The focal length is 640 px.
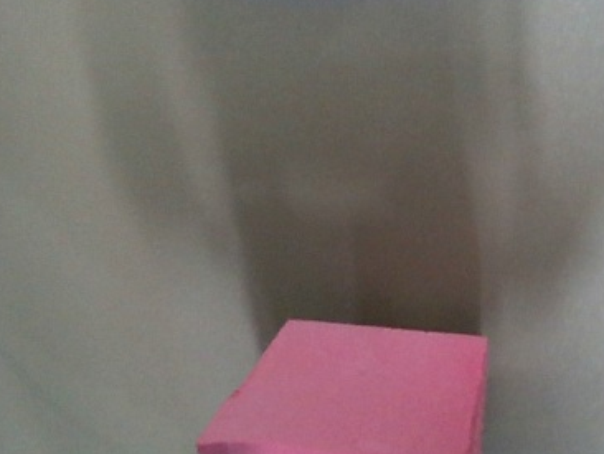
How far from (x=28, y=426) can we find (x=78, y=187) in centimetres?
11.9

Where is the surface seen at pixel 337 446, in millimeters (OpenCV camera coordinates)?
(7, 44, 126)

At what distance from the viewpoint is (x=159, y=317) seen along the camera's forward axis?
22.9cm

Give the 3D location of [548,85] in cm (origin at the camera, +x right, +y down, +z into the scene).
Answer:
(6.0, -3.5, 15.3)

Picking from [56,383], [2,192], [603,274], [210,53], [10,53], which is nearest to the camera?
[603,274]

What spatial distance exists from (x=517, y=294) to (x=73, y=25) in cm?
15.2

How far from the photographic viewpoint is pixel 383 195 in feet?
0.589

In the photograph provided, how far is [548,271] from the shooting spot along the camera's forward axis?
167 mm

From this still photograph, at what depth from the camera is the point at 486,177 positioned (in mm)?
166

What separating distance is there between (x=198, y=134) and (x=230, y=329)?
65 millimetres

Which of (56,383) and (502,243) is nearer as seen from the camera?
(502,243)

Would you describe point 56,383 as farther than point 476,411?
Yes

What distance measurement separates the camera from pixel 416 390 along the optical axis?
14.2 cm

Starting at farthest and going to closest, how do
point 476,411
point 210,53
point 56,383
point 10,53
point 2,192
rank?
point 56,383 → point 2,192 → point 10,53 → point 210,53 → point 476,411

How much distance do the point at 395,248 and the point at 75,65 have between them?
0.367 feet

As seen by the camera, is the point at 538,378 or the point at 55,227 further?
the point at 55,227

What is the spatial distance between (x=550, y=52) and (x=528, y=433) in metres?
0.111

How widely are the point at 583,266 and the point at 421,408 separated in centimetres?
6.3

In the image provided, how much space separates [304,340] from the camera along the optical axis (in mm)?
167

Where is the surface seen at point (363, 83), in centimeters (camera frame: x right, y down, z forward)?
(1.7, -3.8, 17.2)

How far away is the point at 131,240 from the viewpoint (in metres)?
0.223

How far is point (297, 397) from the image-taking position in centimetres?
14.4

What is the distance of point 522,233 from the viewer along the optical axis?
0.167 m
